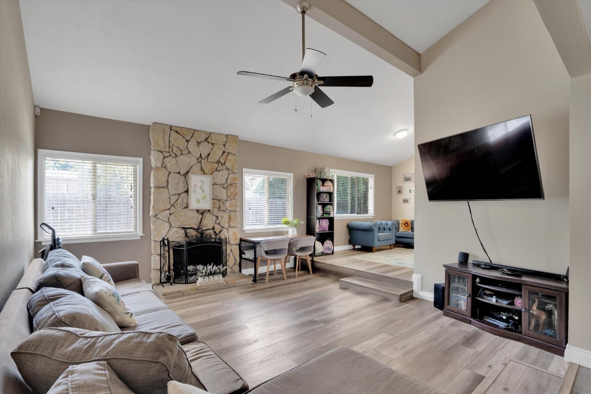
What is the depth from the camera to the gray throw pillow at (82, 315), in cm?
131.5
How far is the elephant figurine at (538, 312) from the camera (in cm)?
272.5
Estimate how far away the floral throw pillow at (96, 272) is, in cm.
258.8
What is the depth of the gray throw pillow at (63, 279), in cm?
189.8
